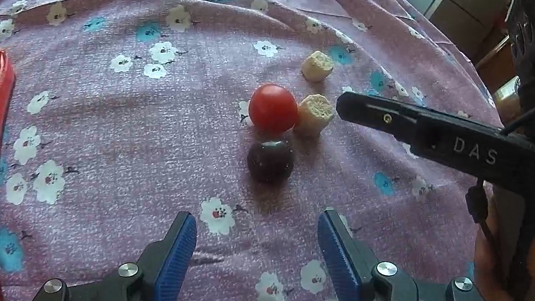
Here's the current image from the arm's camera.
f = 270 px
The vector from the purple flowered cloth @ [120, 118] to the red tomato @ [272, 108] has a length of 10cm.
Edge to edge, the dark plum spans 3cm.
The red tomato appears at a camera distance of 17cm.
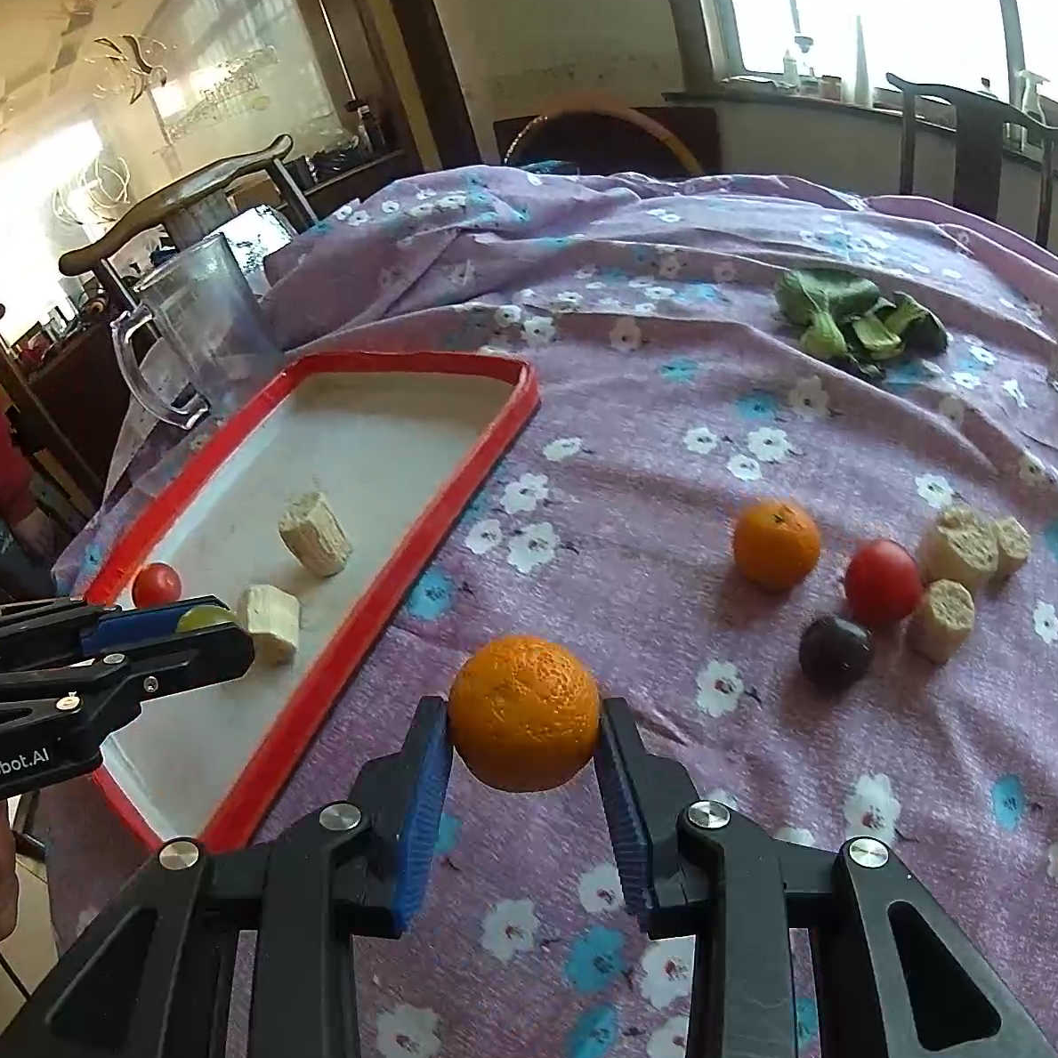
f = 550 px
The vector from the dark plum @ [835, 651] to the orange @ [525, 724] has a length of 12cm.
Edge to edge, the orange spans 3cm.
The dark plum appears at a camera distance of 16cm.
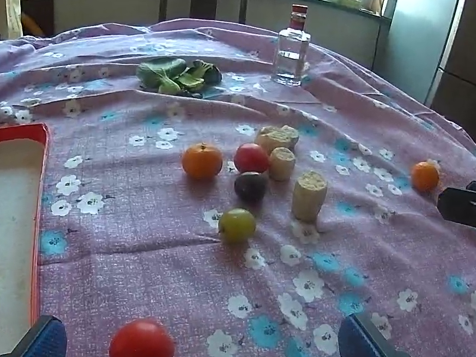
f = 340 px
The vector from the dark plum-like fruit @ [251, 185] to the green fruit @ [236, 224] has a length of 5cm.
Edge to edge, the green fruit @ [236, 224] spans 3cm.
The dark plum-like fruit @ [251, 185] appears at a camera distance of 28cm.
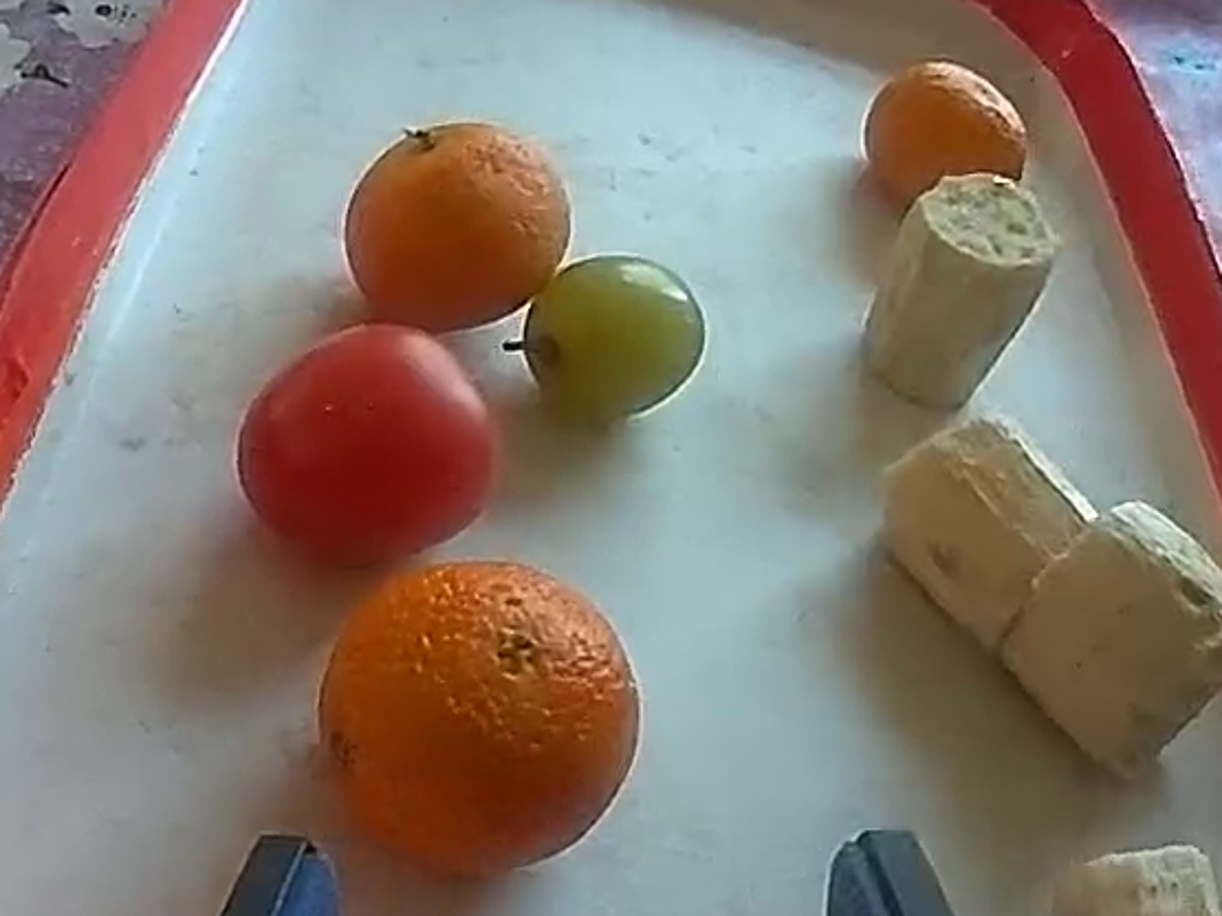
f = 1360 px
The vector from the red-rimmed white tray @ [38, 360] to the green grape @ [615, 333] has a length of 9cm.
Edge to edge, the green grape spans 3cm.
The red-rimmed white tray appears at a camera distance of 18cm.
